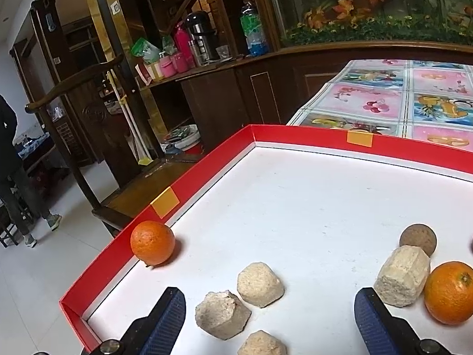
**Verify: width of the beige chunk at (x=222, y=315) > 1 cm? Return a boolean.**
True

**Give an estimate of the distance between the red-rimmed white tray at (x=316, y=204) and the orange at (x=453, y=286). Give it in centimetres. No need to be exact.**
12

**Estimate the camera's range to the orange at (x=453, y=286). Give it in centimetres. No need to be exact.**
10

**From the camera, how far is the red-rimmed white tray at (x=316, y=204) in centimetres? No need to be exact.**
21

